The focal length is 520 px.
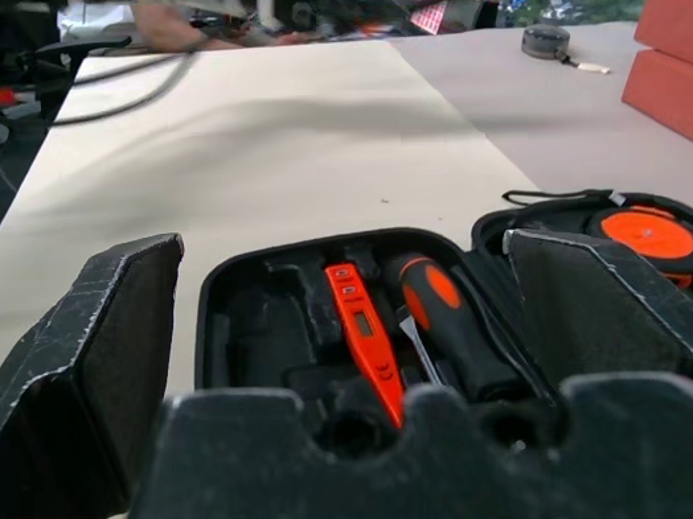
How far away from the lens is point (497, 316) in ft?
0.816

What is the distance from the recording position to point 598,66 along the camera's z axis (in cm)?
63.1

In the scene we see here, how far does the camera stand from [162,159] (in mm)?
429

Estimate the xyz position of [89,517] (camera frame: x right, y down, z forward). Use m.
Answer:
(-0.032, 0.032, 0.063)

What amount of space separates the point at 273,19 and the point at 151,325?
37.9 centimetres

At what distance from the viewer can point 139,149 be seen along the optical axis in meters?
0.441

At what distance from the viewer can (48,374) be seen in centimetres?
5.5

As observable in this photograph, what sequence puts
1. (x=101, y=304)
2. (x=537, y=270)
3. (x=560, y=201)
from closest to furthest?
(x=101, y=304) → (x=537, y=270) → (x=560, y=201)

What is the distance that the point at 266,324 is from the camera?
0.270 meters

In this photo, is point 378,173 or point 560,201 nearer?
point 560,201

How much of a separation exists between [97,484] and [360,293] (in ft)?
0.671

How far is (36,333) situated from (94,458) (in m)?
0.017

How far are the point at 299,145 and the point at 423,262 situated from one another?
215 mm

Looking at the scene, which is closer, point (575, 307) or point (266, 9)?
point (575, 307)

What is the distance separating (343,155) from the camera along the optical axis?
0.438 metres

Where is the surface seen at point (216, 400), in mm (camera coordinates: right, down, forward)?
(-12, 14, 50)

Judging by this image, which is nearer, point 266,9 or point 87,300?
point 87,300

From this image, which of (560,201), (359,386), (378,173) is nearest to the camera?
(359,386)

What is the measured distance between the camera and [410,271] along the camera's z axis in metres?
0.273

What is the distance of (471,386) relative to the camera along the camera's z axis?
0.220m

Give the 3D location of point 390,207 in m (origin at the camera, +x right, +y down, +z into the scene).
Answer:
(0.032, -0.037, 0.381)

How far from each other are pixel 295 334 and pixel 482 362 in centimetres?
9.1

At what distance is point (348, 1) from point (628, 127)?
0.973 ft
